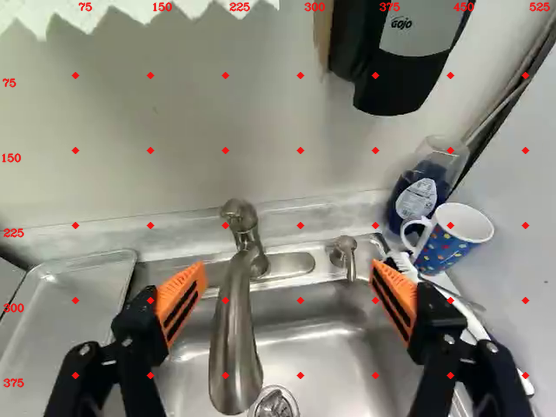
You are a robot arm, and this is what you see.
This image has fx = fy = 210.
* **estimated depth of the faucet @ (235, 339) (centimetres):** 19.0
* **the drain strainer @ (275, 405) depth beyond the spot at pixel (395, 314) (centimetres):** 32.8
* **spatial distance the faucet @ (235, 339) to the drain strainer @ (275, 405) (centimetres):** 41.9
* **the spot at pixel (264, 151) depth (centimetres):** 36.7
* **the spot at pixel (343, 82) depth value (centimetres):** 30.0
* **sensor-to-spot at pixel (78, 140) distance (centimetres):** 30.4
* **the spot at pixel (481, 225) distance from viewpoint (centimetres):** 34.6
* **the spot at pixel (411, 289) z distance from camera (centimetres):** 13.6
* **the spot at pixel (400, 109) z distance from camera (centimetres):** 24.1
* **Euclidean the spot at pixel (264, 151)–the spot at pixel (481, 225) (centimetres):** 39.2
